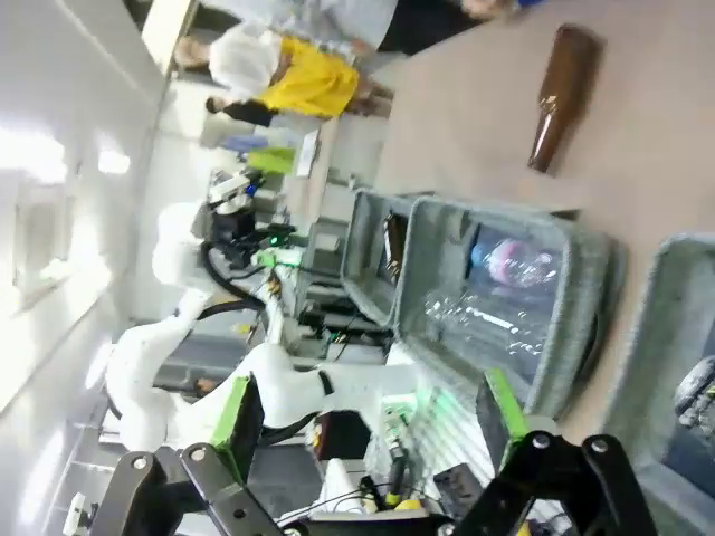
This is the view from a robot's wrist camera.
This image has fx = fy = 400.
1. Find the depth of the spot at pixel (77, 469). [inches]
103.6
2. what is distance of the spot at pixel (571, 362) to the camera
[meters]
0.337
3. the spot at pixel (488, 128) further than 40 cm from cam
Yes
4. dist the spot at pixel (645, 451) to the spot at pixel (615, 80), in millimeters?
391
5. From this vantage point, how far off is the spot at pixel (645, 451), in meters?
0.270
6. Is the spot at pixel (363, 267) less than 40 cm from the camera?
No
